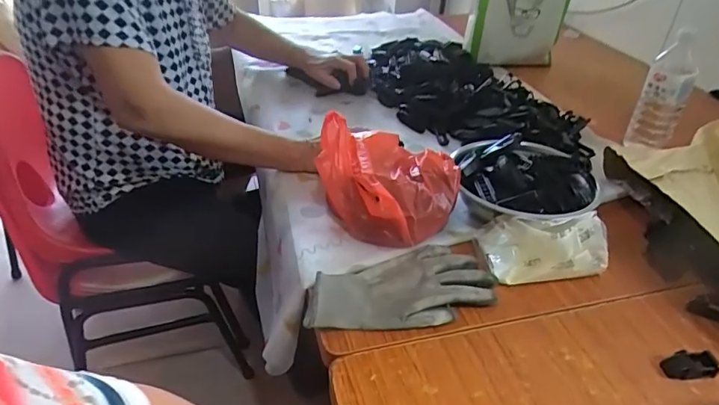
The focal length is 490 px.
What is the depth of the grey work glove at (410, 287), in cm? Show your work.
Edges: (307, 298), (494, 279)
Physical span ≈ 21.5 cm
Span in the image = sqrt((494 - 307)^2 + (298 - 279)^2) = 188 px
Depth = focal length * physical span / span in the image = 490 * 21.5 / 188 = 56.0 cm
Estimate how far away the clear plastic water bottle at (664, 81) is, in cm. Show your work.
Edges: (689, 28), (644, 146)
Physical span ≈ 20.8 cm
Span in the image = sqrt((689 - 644)^2 + (146 - 28)^2) = 126 px
Depth = focal length * physical span / span in the image = 490 * 20.8 / 126 = 80.9 cm
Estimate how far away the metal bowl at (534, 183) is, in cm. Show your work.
Edges: (461, 185), (598, 183)
Physical span ≈ 19.5 cm
Span in the image = sqrt((598 - 461)^2 + (185 - 183)^2) = 137 px
Depth = focal length * physical span / span in the image = 490 * 19.5 / 137 = 69.7 cm
